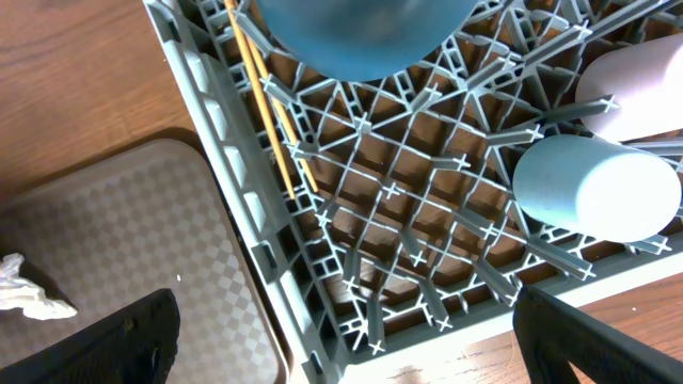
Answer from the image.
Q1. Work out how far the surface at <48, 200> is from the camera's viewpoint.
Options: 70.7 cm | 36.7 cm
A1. 36.7 cm

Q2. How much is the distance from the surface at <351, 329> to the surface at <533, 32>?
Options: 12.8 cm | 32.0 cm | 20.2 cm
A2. 32.0 cm

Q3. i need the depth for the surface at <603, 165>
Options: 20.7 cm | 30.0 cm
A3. 20.7 cm

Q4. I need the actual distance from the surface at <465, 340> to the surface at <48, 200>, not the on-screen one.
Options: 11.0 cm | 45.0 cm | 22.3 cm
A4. 45.0 cm

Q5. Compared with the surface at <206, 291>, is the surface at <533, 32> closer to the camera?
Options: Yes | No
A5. Yes

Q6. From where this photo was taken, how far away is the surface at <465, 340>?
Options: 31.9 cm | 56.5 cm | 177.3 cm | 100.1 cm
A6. 31.9 cm

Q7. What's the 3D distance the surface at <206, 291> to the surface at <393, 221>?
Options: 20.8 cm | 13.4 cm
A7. 20.8 cm

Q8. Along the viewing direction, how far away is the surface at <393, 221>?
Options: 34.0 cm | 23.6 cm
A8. 34.0 cm

